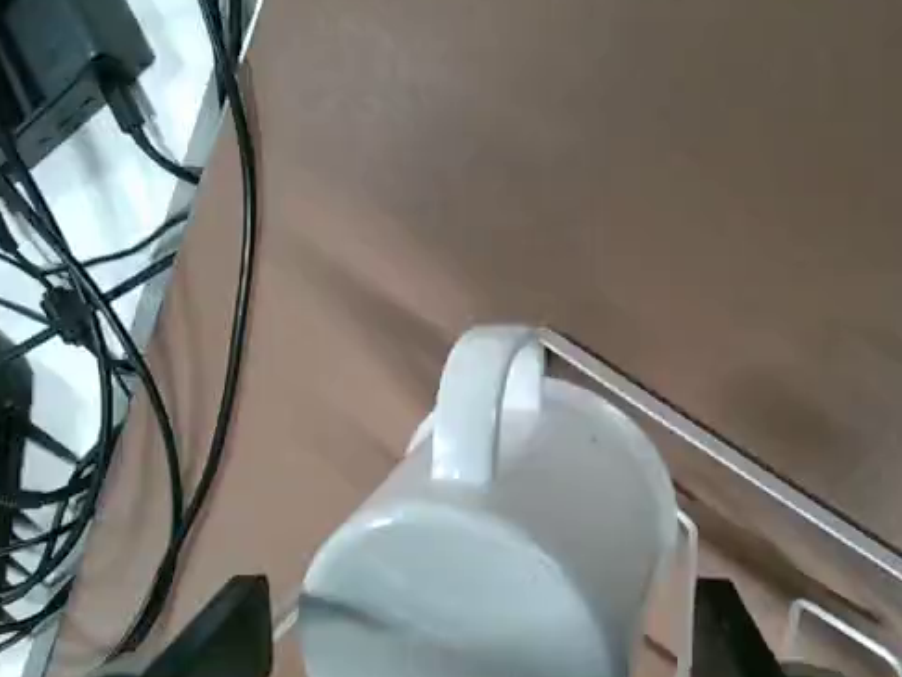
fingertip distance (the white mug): 1.1 inches
